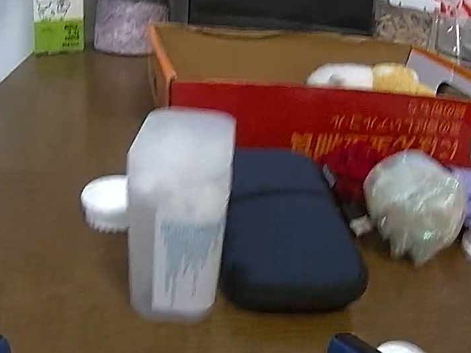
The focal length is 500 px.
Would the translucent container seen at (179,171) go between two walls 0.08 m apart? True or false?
True.
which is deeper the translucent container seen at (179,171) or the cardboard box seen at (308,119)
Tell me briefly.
The cardboard box.
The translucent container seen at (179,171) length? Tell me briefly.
Maybe 0.101 m.
